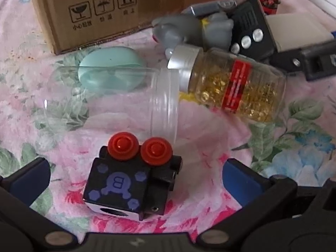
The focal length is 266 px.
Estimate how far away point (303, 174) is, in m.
0.166
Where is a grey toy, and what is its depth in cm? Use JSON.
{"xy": [193, 30], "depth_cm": 22.3}
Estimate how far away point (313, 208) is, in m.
0.065
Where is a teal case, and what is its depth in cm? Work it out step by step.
Pixel: (111, 72)
Opposite edges: (77, 73), (146, 67)
Span in the image = √((146 − 77)² + (73 − 67)²) = 69 px
Actual span ≈ 5.9 cm
Distance = focal length × actual span ÷ span in the image = 266 × 5.9 ÷ 69 = 22.7 cm
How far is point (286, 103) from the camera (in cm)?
21.1
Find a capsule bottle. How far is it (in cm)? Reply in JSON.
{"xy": [232, 84], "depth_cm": 18.2}
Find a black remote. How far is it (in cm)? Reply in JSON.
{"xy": [252, 30], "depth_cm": 22.5}
